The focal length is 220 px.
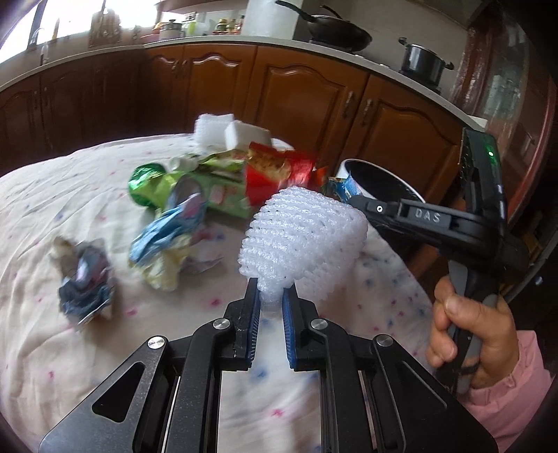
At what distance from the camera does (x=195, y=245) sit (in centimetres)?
15.9

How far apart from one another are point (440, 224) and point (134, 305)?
0.225 metres

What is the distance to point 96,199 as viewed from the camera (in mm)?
207

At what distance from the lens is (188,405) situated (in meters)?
0.037

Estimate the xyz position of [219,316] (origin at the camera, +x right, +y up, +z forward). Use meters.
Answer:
(-0.038, -0.066, 0.152)

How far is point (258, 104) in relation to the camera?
78.9 centimetres

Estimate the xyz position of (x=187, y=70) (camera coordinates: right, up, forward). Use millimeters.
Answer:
(-416, 808, 817)

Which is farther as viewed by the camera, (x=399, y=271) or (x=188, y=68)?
(x=188, y=68)

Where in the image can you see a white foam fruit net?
[303,237]

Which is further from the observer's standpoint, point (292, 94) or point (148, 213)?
point (292, 94)

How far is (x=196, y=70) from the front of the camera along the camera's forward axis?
80.1 cm

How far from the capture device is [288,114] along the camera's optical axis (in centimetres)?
75.9

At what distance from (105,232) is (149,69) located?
134.1 cm

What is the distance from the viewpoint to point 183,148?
0.335 metres

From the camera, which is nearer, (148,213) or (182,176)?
(182,176)

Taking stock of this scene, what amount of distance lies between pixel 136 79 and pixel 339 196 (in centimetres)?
151.1

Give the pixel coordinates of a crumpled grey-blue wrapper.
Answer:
(83, 278)

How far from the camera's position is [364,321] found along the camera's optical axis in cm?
17.3

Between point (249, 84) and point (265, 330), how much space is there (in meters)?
0.910
